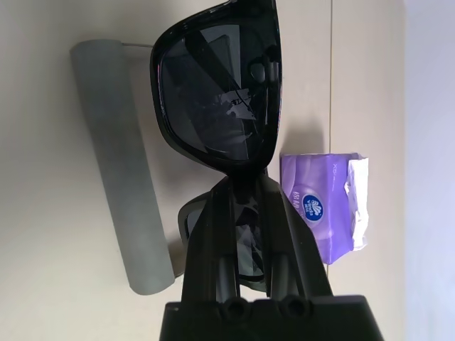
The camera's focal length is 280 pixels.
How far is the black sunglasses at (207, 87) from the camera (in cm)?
11.3
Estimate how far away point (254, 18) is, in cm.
9.6
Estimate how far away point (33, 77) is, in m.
0.156
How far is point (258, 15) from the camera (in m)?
0.095
